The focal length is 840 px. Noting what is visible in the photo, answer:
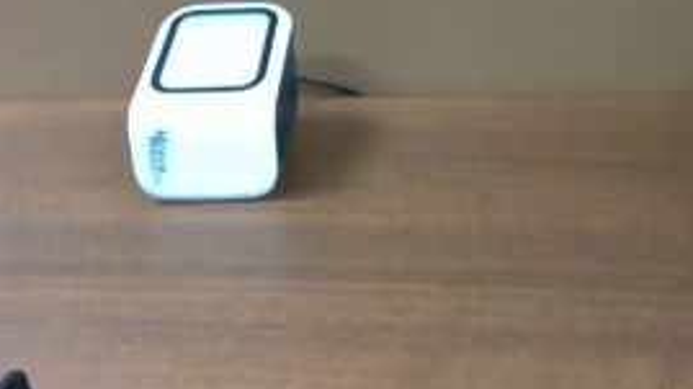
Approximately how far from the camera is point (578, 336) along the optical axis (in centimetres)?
38.3

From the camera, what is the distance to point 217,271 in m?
0.459

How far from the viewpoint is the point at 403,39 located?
0.612 metres

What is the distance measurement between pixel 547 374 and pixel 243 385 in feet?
0.435

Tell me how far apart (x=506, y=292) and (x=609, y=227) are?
82mm

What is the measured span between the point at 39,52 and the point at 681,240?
0.500 m

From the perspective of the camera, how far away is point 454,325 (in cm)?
39.9

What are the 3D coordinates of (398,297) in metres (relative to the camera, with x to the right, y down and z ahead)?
(0.027, 0.051, 0.423)

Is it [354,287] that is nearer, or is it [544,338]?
[544,338]

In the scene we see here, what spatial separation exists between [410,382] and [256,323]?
8.8cm

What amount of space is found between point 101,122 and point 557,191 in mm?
345

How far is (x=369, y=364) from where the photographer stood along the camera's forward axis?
1.256 ft

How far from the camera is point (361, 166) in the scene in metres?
0.542

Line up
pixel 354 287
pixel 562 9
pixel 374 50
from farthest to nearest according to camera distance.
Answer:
pixel 374 50 > pixel 562 9 > pixel 354 287

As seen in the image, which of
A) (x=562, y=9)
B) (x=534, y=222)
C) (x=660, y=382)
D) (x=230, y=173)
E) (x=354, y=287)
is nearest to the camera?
(x=660, y=382)

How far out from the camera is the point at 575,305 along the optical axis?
1.316ft

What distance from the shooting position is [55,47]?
2.197 feet

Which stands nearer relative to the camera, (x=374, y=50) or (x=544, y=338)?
(x=544, y=338)

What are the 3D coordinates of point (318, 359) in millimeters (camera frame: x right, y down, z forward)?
(-11, 74, 390)

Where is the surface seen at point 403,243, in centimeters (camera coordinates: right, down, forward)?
(3.2, 2.6, 46.4)

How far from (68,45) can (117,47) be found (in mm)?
39

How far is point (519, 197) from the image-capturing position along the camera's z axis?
1.611 feet

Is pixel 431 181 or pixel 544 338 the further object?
pixel 431 181
